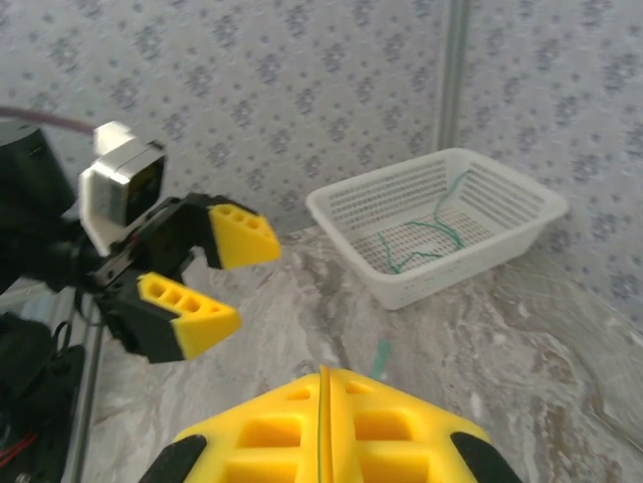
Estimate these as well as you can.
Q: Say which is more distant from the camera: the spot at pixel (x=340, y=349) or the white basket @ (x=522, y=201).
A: the white basket @ (x=522, y=201)
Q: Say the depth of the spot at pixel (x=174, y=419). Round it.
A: 0.48 m
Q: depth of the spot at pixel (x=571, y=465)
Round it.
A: 0.40 m
